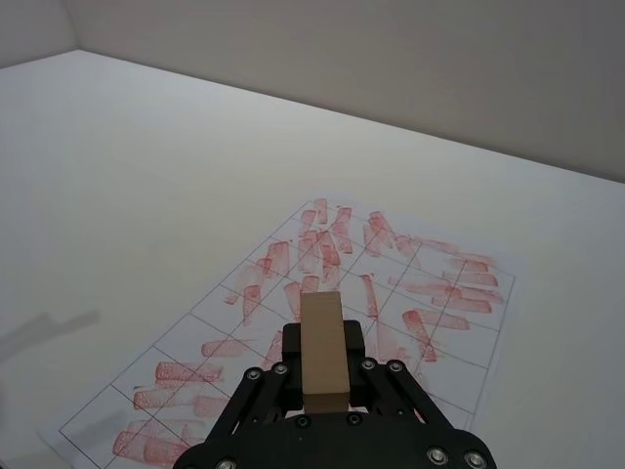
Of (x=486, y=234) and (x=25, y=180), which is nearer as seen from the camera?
(x=486, y=234)

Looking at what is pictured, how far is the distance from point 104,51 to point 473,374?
837mm

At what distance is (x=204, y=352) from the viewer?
24.9cm

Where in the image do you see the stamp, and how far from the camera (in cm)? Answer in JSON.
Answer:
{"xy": [323, 358], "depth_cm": 15.0}

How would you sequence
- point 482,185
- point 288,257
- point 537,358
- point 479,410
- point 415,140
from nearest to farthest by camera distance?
point 479,410, point 537,358, point 288,257, point 482,185, point 415,140

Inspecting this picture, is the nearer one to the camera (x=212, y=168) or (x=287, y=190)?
(x=287, y=190)

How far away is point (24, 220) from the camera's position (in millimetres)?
349

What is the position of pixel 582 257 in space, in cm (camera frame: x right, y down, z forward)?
(23.0, 1.9, 32.1)

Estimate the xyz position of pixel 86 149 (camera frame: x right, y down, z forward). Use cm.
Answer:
(-26.4, -10.0, 45.1)

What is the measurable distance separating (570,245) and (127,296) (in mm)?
368

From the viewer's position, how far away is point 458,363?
0.805 ft

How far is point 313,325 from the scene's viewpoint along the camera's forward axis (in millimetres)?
157

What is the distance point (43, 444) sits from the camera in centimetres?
20.6

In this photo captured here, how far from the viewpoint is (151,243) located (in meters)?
0.327

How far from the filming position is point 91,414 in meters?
0.218

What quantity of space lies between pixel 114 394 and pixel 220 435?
14.5 cm

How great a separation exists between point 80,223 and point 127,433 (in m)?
0.212

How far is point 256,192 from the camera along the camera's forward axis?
0.385m
